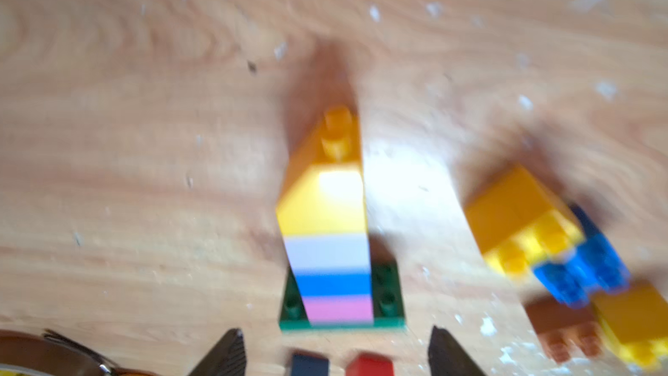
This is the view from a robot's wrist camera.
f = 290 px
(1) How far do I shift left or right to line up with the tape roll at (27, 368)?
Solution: Left 239mm.
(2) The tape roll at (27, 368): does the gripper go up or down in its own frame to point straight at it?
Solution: Down.
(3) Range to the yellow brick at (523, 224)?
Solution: 109mm.
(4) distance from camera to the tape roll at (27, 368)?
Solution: 222mm.
